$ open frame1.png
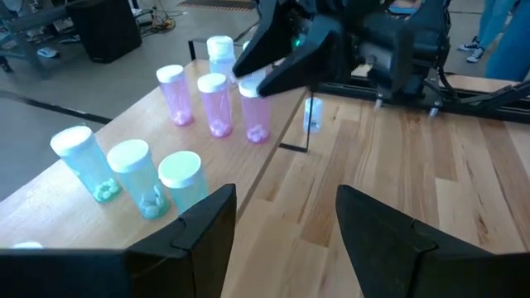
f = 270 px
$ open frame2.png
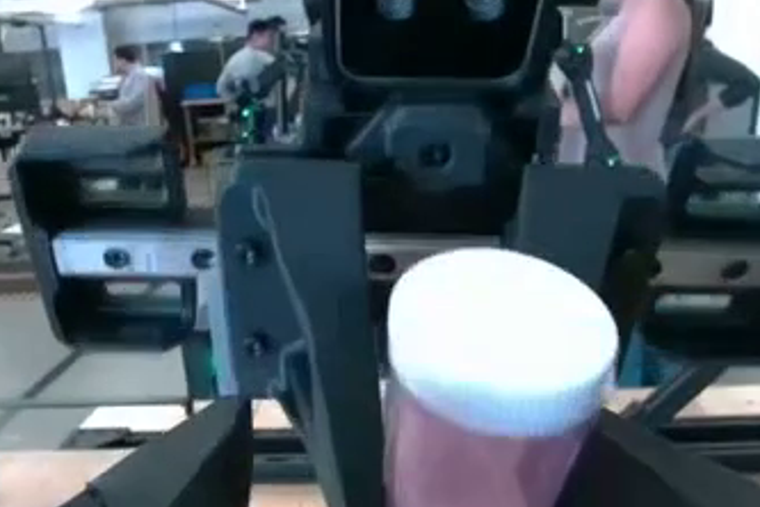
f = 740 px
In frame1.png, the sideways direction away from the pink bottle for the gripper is right.
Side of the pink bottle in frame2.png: right.
